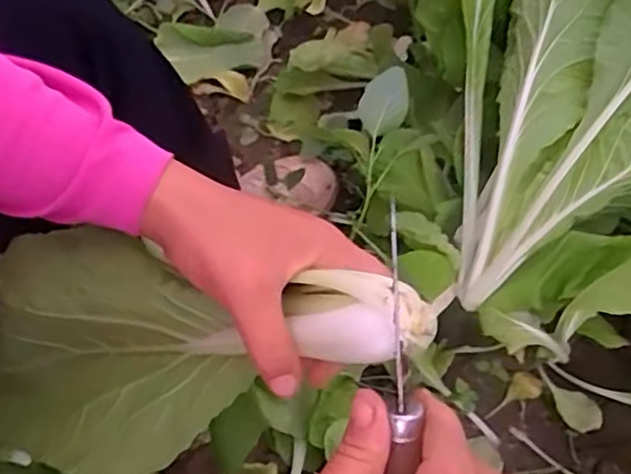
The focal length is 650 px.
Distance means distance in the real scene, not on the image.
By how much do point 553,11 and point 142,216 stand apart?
1.302 feet

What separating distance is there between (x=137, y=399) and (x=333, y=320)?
0.16 meters

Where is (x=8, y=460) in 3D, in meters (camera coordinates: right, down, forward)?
(-0.282, 0.205, 0.599)

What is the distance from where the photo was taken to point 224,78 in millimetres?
839

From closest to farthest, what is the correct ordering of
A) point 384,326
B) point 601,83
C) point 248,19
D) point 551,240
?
point 384,326 < point 601,83 < point 551,240 < point 248,19

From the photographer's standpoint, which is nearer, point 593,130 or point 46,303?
point 46,303

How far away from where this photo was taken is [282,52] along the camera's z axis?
2.935 ft

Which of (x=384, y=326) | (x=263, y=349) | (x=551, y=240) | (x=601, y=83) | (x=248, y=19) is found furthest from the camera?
(x=248, y=19)

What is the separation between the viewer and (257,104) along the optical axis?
83.8 cm

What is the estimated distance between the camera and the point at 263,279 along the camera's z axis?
0.919ft

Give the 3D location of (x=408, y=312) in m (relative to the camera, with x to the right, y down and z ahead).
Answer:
(0.036, 0.030, 0.256)

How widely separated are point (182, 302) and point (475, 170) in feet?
1.23

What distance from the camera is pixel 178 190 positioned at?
294 mm

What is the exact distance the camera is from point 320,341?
0.910ft

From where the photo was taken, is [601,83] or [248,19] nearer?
[601,83]

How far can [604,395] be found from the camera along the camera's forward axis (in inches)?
26.49

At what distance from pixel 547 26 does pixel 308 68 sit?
332mm

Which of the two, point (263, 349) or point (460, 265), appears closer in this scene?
point (263, 349)

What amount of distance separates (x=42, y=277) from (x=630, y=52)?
458 mm

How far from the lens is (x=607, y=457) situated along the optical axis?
0.66 meters

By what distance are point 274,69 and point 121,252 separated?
59.4 cm

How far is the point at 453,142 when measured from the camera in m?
0.64

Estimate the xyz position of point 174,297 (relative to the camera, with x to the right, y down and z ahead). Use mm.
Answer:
(-73, 31, 341)
